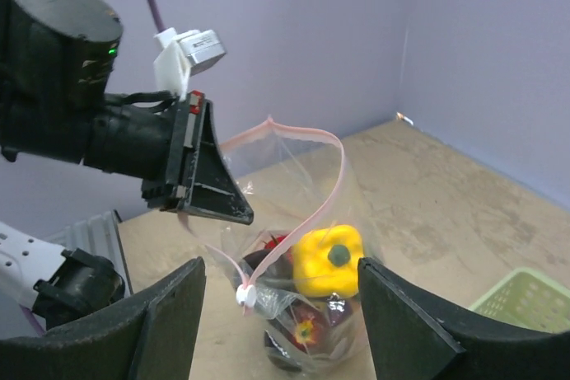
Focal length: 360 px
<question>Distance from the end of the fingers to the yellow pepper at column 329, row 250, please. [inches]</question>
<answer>Roughly 7.6 inches</answer>
